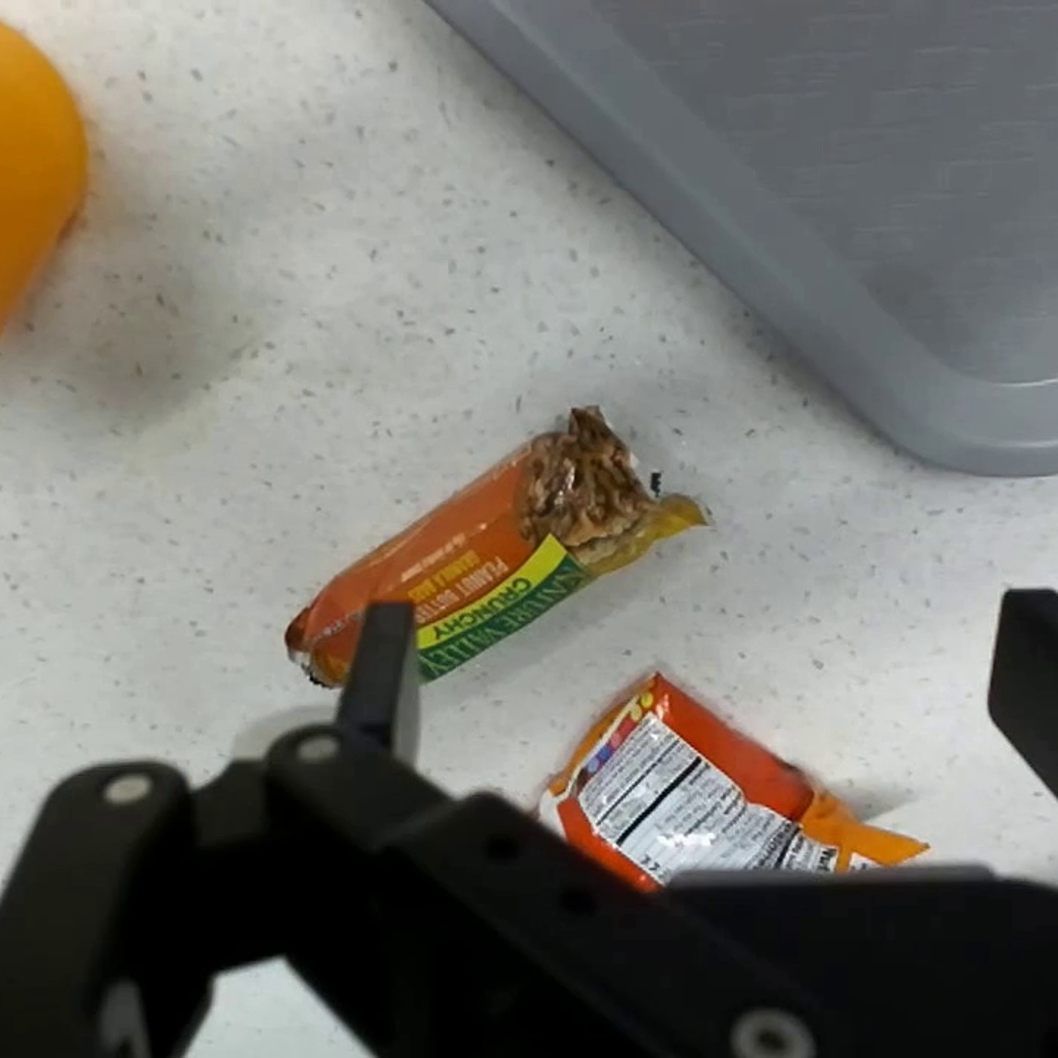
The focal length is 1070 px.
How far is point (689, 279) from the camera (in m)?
0.275
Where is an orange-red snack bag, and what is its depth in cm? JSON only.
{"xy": [675, 798], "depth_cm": 34.8}
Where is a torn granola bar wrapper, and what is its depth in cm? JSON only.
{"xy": [557, 519], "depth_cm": 28.8}
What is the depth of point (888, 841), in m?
0.353
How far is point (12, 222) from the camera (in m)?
0.208
